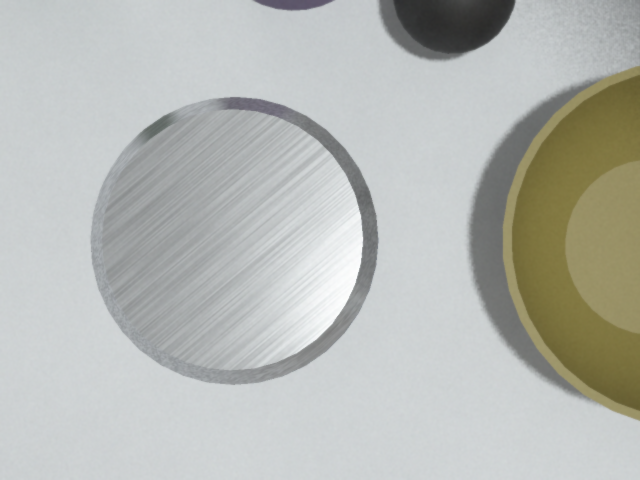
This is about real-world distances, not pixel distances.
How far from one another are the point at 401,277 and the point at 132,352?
103 mm

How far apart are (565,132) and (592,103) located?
0.013 meters

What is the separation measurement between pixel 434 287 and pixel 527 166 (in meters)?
0.061

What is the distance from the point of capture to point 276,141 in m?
0.240

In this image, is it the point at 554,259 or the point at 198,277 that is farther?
the point at 554,259

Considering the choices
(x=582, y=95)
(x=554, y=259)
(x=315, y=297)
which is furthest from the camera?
(x=554, y=259)

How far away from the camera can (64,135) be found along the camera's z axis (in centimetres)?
35.3

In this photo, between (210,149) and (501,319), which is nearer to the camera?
(210,149)

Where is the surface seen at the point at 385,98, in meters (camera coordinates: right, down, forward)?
(0.024, -0.052, 0.351)

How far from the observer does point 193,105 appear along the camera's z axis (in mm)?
245

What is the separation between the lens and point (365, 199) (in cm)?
24.1

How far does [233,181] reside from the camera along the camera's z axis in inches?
9.45

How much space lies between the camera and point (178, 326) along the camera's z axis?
238 millimetres

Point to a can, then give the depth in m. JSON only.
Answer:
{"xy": [234, 240], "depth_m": 0.239}

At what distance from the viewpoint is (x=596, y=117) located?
32.6cm

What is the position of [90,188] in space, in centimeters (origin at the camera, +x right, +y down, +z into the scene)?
(-8.5, -1.9, 35.2)

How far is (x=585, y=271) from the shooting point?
1.123 feet

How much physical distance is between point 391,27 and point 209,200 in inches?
5.63
